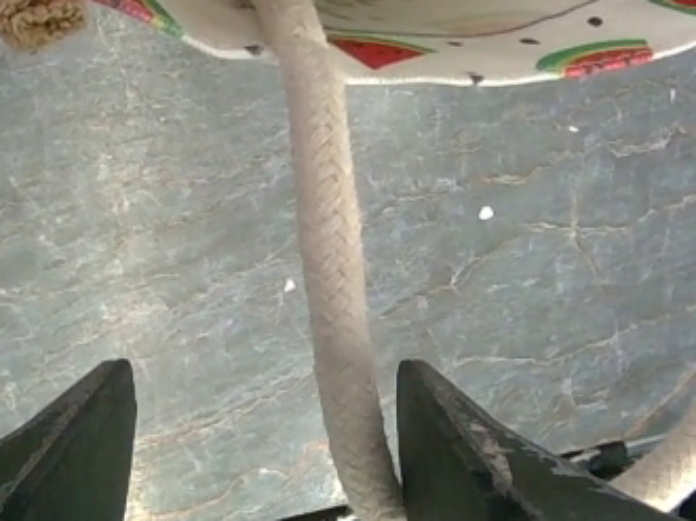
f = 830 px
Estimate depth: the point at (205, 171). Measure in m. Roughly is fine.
around 0.30 meters
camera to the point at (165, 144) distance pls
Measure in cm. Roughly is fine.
around 29 centimeters
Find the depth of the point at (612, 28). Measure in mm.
around 182 millimeters
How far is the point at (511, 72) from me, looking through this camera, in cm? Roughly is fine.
around 16 centimeters
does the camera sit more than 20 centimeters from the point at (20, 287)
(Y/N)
Y
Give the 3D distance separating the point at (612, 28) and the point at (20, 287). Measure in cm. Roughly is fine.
around 21 centimeters
